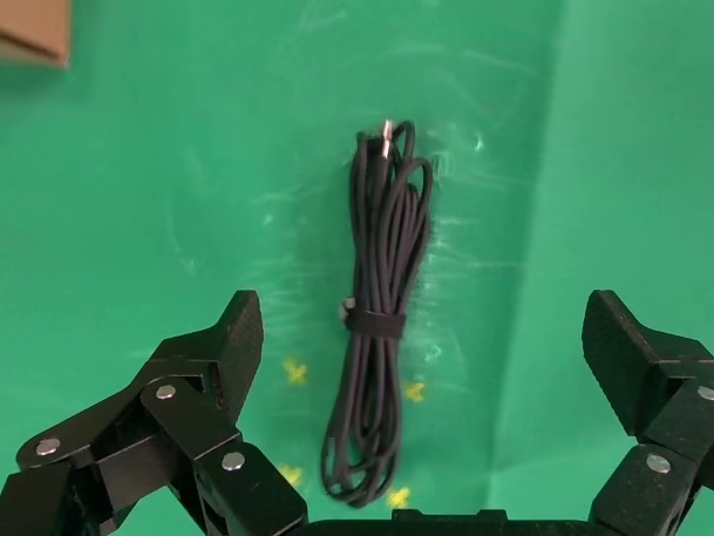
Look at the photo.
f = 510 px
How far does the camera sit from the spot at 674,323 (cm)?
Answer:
23.5
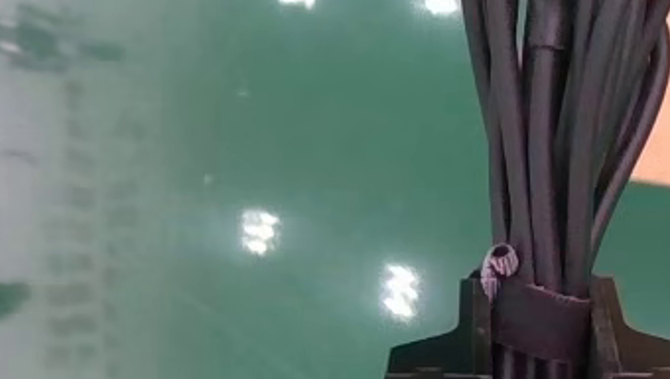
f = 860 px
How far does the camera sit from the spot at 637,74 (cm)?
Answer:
14.5
